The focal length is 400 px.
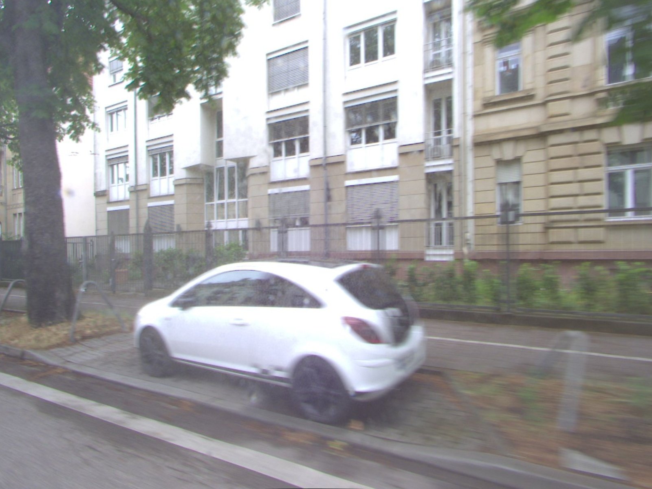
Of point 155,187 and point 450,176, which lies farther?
point 155,187

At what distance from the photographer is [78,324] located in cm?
707

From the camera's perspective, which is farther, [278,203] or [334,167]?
[278,203]

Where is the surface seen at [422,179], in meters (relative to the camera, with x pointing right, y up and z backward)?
(3.37, 2.17, -14.15)

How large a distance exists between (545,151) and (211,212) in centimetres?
1573

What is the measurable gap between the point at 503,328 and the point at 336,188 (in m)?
9.81

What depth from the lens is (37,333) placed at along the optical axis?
665cm

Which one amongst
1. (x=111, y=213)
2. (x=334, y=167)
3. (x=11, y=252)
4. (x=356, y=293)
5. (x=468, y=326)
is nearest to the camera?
(x=356, y=293)

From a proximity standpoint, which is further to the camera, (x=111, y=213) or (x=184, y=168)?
(x=111, y=213)

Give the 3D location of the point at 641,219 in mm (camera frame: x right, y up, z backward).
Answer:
(8619, 654, -11245)

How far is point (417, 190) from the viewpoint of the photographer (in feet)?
46.7

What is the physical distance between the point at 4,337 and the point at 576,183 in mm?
14101

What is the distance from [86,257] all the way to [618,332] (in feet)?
50.7

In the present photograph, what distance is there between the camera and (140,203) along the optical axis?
71.7 ft

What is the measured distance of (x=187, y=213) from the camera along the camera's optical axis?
788 inches

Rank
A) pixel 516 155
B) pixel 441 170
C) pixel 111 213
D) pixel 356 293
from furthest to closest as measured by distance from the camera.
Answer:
pixel 111 213
pixel 441 170
pixel 516 155
pixel 356 293

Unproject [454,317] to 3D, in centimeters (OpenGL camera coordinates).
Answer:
(246, -135, -775)

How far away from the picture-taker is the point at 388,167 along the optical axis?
14944mm

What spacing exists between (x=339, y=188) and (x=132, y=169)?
1323 centimetres

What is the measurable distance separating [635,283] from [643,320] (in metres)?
0.60

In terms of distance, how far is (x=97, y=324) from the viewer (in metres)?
7.24

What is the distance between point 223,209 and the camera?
19777 mm

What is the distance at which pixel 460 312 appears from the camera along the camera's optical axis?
25.3 feet
